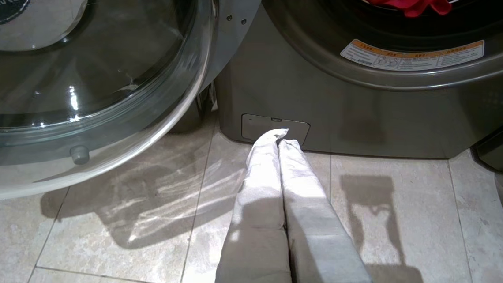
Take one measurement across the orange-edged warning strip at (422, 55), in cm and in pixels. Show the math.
True span ≈ 24.5 cm
Opposite edges: (340, 55), (482, 55)
Span in the image = 482 - 340 = 142 px
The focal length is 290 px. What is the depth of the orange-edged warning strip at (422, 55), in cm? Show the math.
Distance from the camera = focal length * true span / span in the image = 290 * 24.5 / 142 = 50.0 cm
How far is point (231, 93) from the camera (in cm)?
61.3
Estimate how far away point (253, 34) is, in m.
0.47
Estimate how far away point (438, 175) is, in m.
0.78
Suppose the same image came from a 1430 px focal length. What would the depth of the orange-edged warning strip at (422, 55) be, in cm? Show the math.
Distance from the camera = focal length * true span / span in the image = 1430 * 24.5 / 142 = 246.7 cm
